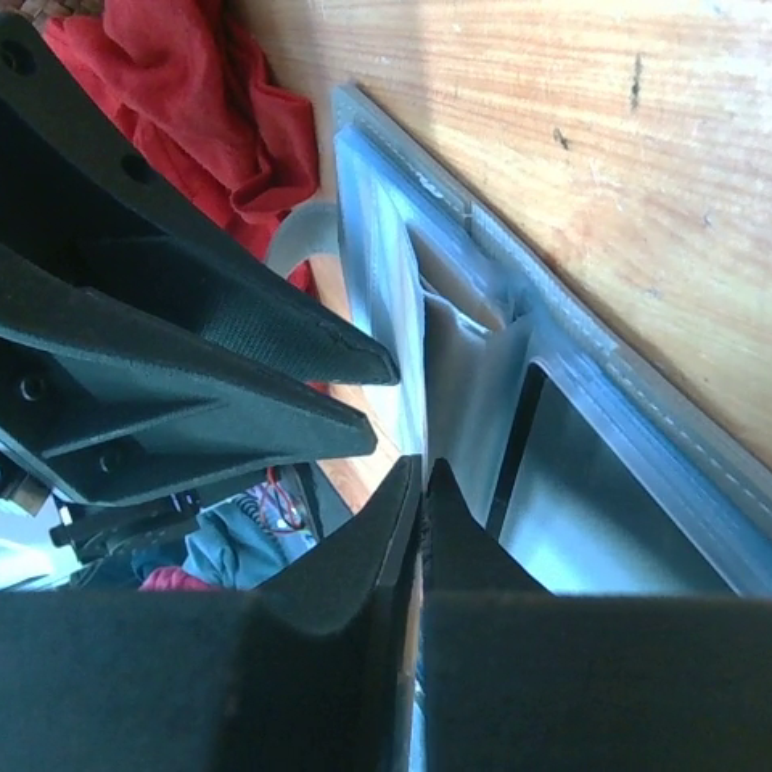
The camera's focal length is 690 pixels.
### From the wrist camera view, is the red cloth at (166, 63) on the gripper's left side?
Yes.

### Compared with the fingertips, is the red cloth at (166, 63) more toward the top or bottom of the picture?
Top.

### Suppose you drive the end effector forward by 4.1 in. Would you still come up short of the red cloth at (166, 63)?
Yes.

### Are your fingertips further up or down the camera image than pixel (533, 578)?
Up.

